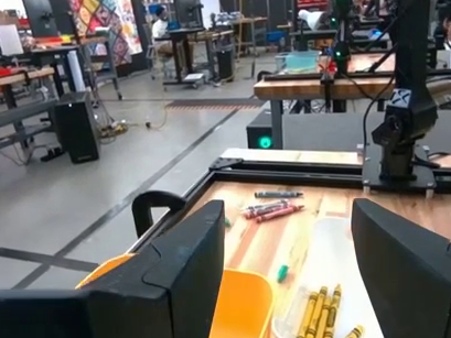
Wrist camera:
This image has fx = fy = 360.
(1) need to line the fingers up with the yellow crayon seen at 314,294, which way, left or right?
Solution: Right
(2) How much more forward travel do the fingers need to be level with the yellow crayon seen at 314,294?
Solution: 25.1 centimetres
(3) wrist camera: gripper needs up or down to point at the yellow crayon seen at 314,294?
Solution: Down
